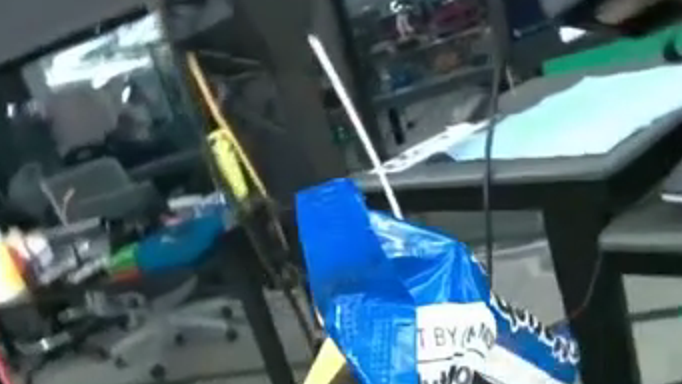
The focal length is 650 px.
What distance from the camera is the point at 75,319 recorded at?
353.6cm

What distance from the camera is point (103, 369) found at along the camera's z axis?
10.482ft

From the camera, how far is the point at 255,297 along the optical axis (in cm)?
216.6

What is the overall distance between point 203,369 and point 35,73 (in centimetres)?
175.1

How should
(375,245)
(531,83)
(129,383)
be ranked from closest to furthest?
(375,245), (531,83), (129,383)

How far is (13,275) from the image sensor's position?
6.653 ft

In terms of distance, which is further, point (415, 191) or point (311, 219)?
point (415, 191)

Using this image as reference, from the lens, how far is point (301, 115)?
0.36 metres

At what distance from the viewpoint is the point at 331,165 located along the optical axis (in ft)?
1.23

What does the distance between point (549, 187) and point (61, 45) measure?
3.11m

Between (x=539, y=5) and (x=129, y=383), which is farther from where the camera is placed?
(x=129, y=383)

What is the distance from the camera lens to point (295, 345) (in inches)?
98.97

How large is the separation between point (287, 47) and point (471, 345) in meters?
0.29

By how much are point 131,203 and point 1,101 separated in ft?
5.81

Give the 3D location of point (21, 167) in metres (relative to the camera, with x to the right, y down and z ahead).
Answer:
(-1.722, -0.129, 3.481)

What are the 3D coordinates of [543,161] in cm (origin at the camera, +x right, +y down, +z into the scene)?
(22.9, -3.4, 74.3)

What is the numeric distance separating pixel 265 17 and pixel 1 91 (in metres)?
3.53

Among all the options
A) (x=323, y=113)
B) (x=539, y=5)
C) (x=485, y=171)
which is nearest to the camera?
(x=323, y=113)

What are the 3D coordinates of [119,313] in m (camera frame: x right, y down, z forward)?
(-1.149, 0.628, 3.286)

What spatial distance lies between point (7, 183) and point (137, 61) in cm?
104.6

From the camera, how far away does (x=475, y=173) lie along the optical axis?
30.82 inches

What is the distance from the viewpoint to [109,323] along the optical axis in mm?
3467
